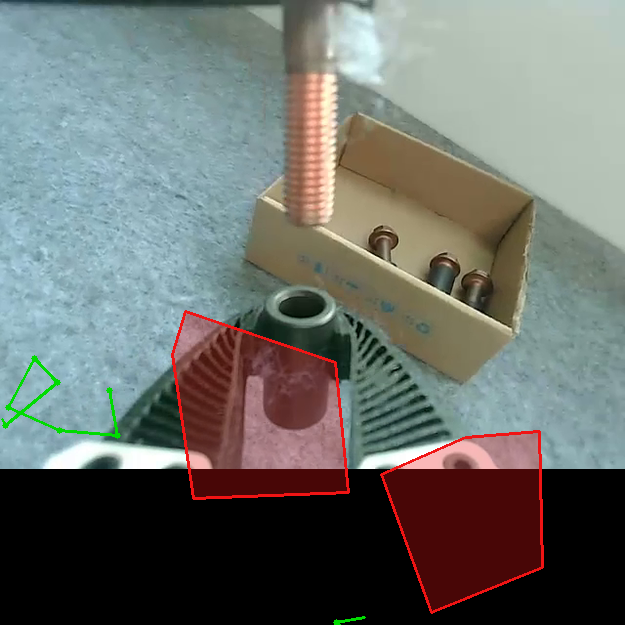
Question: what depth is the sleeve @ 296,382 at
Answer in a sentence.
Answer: I'd estimate 11.1cm.

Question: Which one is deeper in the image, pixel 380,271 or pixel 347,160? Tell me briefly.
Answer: Pixel 347,160, by depth.

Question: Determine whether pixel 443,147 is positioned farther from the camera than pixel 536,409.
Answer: Yes.

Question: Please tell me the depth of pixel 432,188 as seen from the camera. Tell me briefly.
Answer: Depth: 34.4cm.

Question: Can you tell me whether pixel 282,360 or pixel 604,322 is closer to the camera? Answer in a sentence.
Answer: That's pixel 282,360.

